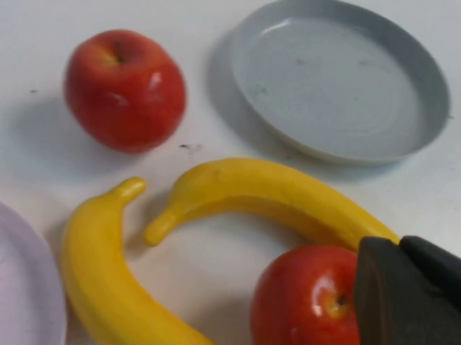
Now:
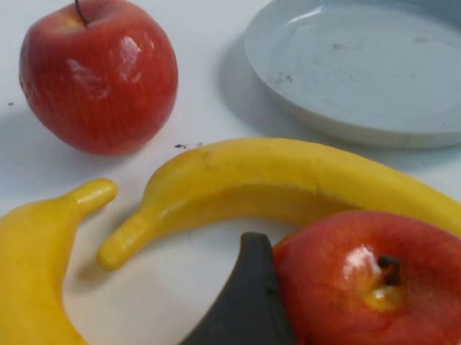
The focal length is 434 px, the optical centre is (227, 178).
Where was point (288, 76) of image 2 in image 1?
[263, 89]
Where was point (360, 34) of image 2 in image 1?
[318, 52]
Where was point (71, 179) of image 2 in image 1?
[102, 169]
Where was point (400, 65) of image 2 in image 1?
[345, 87]
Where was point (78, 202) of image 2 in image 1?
[121, 196]
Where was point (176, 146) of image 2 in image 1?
[180, 146]
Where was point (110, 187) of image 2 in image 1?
[141, 183]
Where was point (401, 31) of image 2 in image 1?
[349, 52]
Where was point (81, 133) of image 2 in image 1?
[122, 145]
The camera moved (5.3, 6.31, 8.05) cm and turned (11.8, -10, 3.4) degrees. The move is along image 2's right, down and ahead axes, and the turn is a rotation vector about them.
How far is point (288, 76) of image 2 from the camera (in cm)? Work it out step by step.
Same point in image 1: (263, 89)
Lens distortion: small
Without the rotation = (263, 89) rotated by (-11.8, 10, -3.4) degrees = (337, 174)
Shift in y = 174 - 76 = 98 px
Pixels from centre = 174 - 178 = -4 px
Depth = (focal length * move down - pixels from centre * move ahead) / shift = (434 * 6.31 - (-4) * 8.05) / 98 = (2738.54 - (-32.2)) / 98 = 2770.74 / 98 = 28.3 cm
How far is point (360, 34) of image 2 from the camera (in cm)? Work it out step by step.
Same point in image 1: (318, 52)
Lens distortion: small
Without the rotation = (318, 52) rotated by (-11.8, 10, -3.4) degrees = (390, 133)
Shift in y = 133 - 34 = 99 px
Pixels from centre = 133 - 178 = -45 px
Depth = (focal length * move down - pixels from centre * move ahead) / shift = (434 * 6.31 - (-45) * 8.05) / 99 = (2738.54 - (-362.25)) / 99 = 3100.79 / 99 = 31.3 cm
